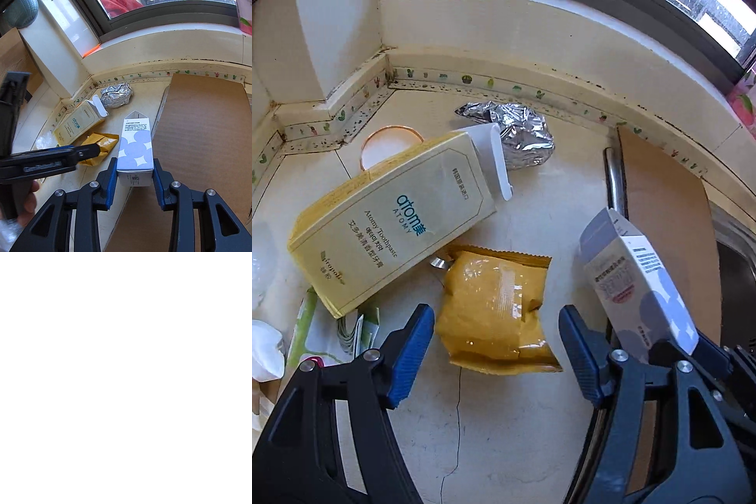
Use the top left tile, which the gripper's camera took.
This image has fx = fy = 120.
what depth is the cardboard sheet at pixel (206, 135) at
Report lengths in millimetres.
133 millimetres.
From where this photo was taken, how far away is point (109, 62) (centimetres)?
30.9 centimetres.
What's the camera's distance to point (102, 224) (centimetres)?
12.6 centimetres.
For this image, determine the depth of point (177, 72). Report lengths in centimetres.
24.1 centimetres.
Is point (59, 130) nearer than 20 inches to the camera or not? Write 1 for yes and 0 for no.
1
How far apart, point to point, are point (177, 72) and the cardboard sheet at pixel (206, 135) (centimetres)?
17.2 centimetres.
